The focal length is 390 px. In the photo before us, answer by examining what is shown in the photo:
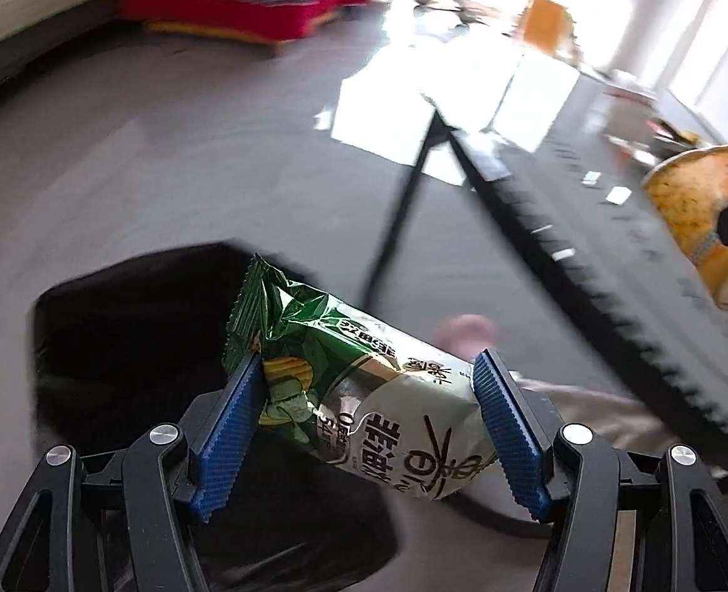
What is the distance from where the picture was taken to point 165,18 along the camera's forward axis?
110.8 cm

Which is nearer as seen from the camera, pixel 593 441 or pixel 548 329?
pixel 593 441

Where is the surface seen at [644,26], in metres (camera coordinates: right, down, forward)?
(2.564, -2.407, 2.171)

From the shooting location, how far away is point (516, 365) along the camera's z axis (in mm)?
675

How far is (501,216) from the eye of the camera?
0.828 feet

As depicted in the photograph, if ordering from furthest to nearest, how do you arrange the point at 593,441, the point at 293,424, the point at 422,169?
the point at 422,169 > the point at 293,424 > the point at 593,441

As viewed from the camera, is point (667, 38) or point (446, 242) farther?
point (667, 38)

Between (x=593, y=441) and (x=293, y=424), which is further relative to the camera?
(x=293, y=424)

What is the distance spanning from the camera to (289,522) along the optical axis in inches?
13.24

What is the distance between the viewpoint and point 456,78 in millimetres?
352

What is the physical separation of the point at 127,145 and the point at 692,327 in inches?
44.24

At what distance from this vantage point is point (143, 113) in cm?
90.4

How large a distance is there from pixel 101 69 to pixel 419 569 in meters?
1.717

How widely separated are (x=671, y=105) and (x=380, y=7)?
6.955ft

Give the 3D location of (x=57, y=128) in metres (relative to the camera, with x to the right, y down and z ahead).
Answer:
(-0.921, -0.477, 0.803)

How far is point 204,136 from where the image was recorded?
0.887m

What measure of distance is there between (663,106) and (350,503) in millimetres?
2976

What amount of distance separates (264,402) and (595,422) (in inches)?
17.98

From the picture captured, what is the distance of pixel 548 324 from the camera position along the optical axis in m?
0.749

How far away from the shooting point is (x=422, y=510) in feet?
1.649

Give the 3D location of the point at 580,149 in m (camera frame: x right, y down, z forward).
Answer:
(0.218, -0.145, 0.327)

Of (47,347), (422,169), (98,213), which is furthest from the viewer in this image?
(98,213)

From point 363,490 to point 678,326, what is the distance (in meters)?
0.288
